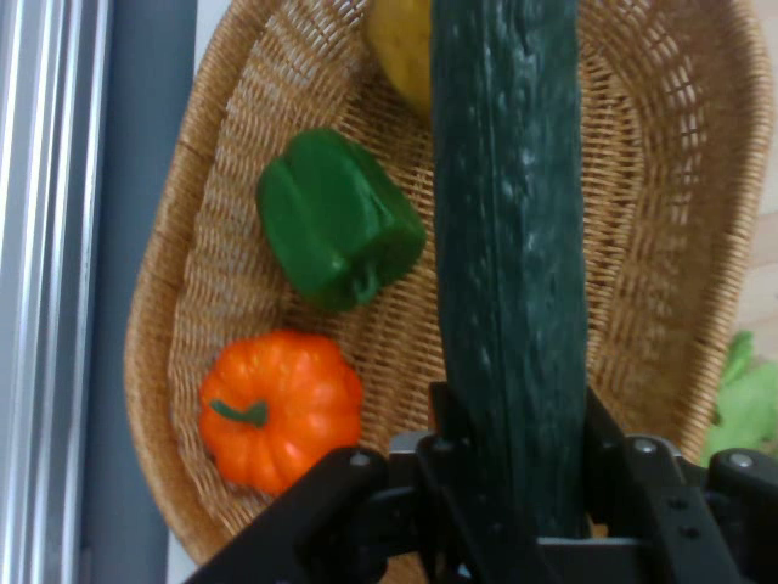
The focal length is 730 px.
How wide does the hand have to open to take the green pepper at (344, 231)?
70 millimeters
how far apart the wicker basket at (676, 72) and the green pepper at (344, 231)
173 millimeters
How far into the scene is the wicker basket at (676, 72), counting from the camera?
349 millimeters
